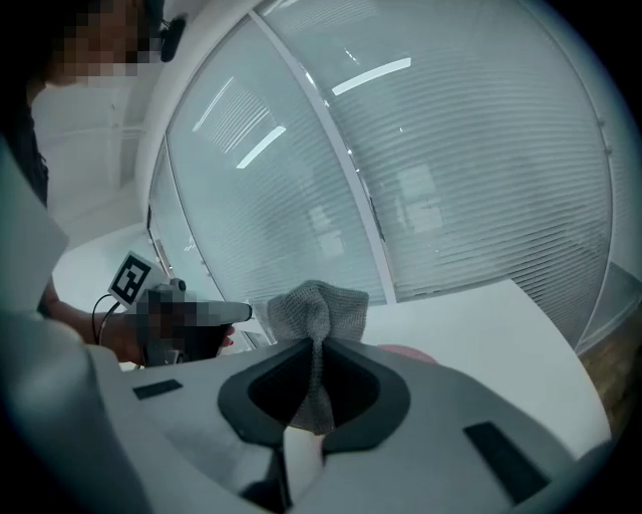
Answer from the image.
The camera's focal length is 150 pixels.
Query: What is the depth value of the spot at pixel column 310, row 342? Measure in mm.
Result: Depth: 98 millimeters.
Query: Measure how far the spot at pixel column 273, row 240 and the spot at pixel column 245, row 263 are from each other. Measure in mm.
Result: Straight line: 244 millimeters.
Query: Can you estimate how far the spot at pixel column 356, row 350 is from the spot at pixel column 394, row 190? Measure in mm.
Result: About 410 millimeters, straight-line.
